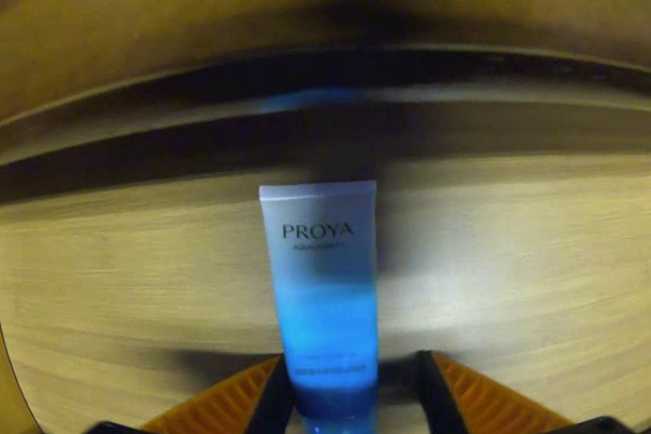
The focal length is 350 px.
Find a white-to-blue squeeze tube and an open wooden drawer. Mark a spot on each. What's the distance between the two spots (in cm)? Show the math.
White-to-blue squeeze tube: at (320, 270), depth ≈ 10.7 cm
Open wooden drawer: at (113, 292), depth ≈ 14.7 cm
Gap across the image ≈ 11.7 cm
Depth gap = 14.7 − 10.7 = 4.0 cm
Straight-line distance = √(gap across the image² + depth gap²) = √(11.7² + 4.0²) = 12.4 cm
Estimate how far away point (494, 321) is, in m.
0.146
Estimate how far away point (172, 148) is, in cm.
15.4
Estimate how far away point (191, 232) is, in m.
0.151
